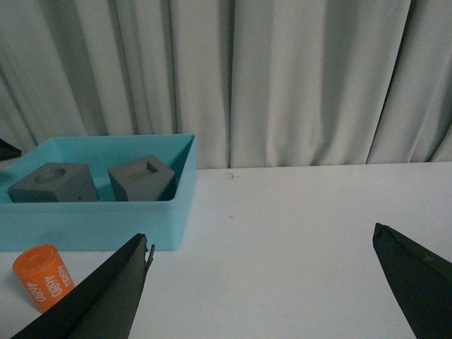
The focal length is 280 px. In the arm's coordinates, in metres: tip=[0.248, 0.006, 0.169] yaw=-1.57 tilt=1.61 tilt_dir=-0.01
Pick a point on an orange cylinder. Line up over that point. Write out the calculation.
Orange cylinder: at (39, 268)
Spot straight below the gripper: below the image
Gap right in the image ≈ -0.231 m
Gap up in the image ≈ 0.157 m
Image right, in the arm's axes = (cos(yaw), sin(yaw)) = (cos(-1.57), sin(-1.57)) = (0.001, -1.000)
Image up, in the arm's axes = (-sin(yaw), cos(yaw)) = (1.000, 0.001)
Move = gap right × image right + gap up × image up = -0.231 × (0.001, -1.000) + 0.157 × (1.000, 0.001) = (0.157, 0.231) m
Goal = tip + move = (0.248, 0.006) + (0.157, 0.231) = (0.405, 0.237) m
Length of the move = √(0.157² + 0.231²) = 0.279 m
Lined up to begin with (within 0.02 m)? 0.279 ≥ 0.02, so no
